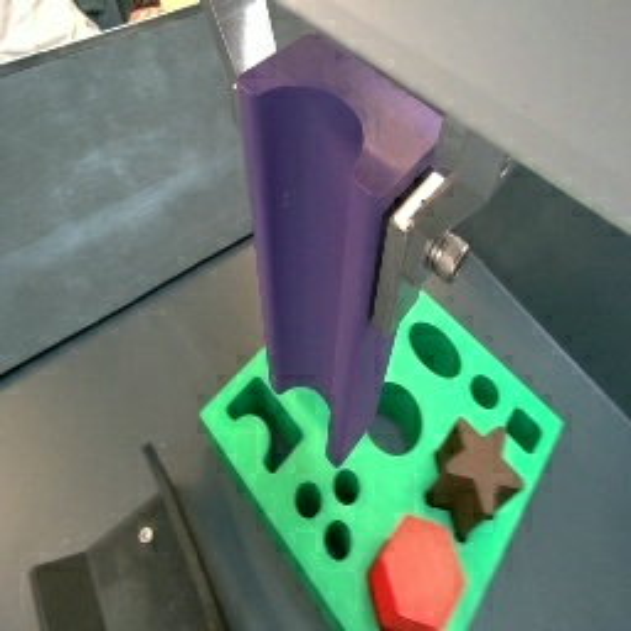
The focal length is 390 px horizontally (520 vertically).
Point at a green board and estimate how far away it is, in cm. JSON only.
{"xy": [331, 523], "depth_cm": 29.7}
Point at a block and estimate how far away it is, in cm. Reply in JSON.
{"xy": [417, 582], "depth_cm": 23.1}
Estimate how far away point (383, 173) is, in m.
0.107
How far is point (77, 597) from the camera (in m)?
0.291
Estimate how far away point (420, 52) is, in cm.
7.1
